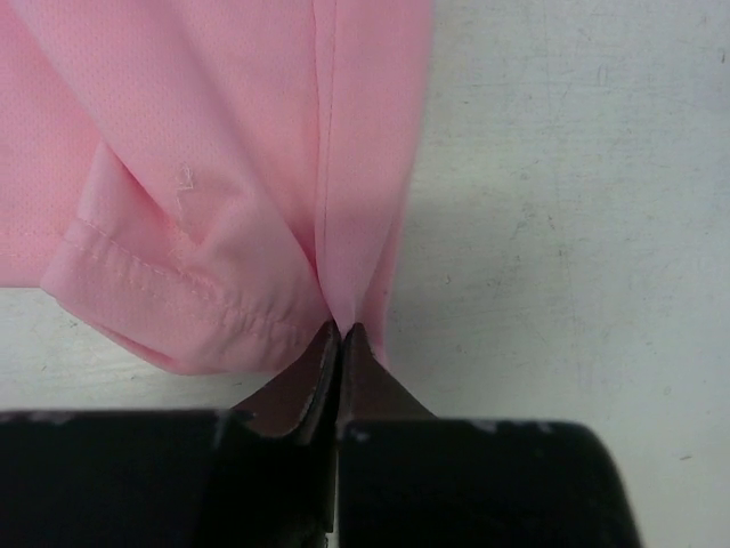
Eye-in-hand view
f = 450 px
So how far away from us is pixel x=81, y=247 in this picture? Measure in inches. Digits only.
5.0
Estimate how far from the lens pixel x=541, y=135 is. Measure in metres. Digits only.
0.161
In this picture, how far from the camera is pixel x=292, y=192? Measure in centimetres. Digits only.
14.7
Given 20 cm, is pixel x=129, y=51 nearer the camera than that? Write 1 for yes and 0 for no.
1
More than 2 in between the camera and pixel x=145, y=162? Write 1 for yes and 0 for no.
1
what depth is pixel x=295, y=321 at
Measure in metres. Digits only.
0.149
